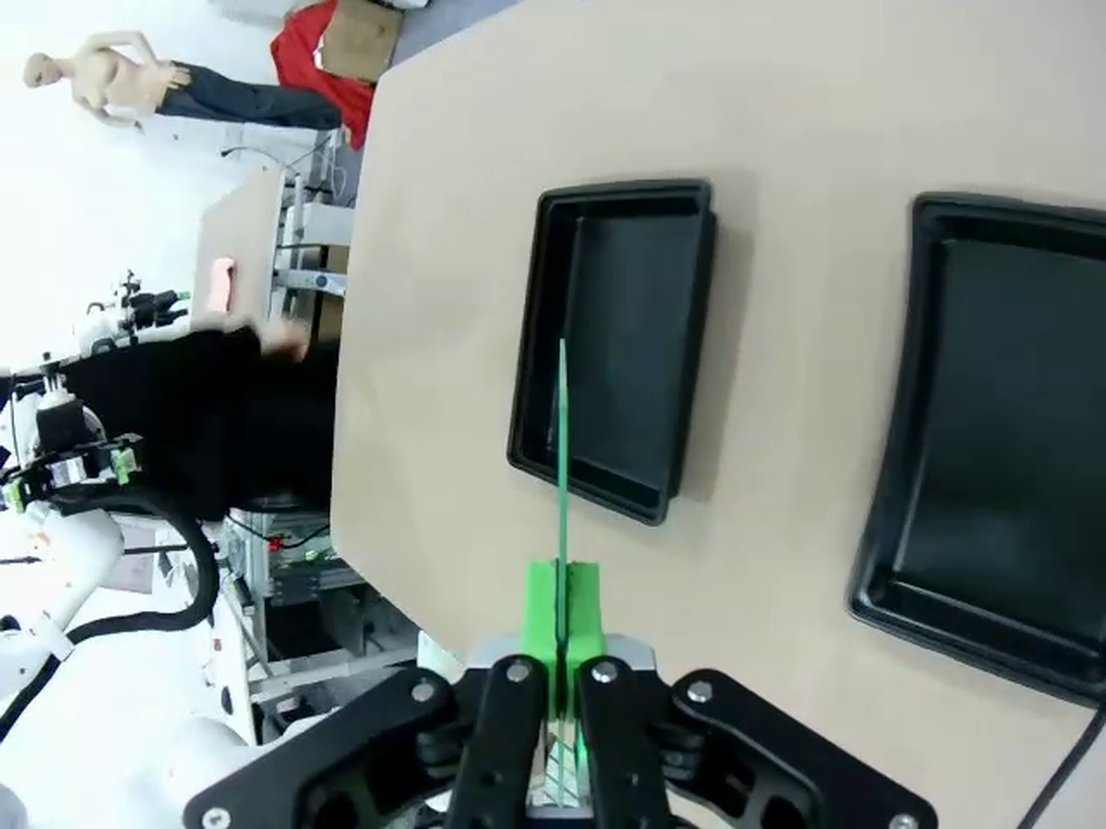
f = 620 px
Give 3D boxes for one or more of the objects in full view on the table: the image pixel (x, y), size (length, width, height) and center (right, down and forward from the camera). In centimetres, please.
1. black plastic tray: [621, 272], [18.9, 13.8, 3.2], [3.7, -4.4, 37.2] cm

